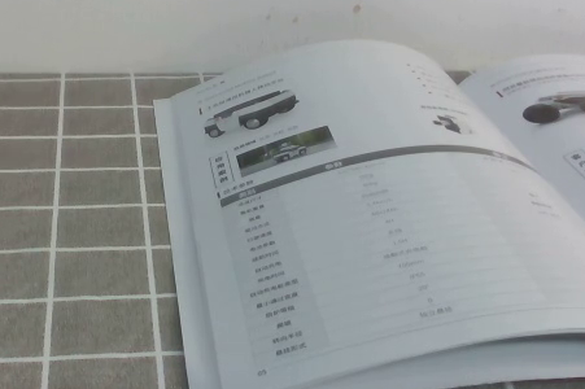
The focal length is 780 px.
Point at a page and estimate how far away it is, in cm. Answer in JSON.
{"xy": [375, 230], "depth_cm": 38.2}
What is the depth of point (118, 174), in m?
0.47
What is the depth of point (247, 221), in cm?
41.2
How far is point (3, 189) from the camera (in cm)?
45.3
